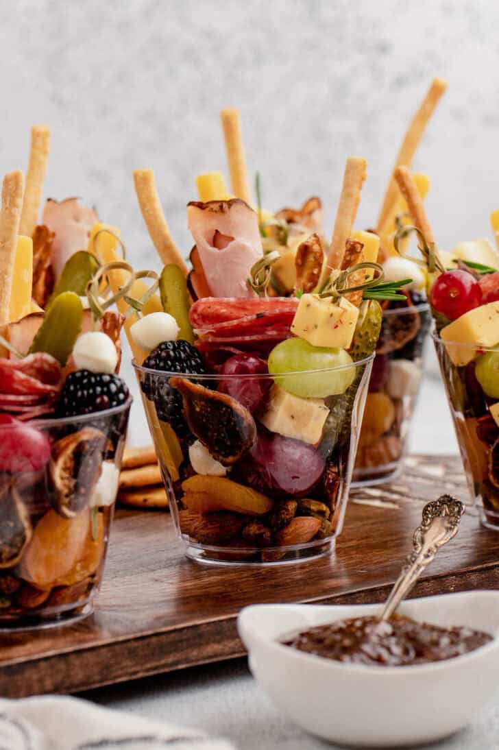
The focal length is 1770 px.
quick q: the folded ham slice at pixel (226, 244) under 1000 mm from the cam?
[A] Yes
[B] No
[A] Yes
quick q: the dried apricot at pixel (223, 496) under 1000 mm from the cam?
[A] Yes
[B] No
[A] Yes
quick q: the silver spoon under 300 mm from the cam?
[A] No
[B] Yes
[A] No
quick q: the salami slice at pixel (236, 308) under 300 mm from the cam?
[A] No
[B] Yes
[A] No
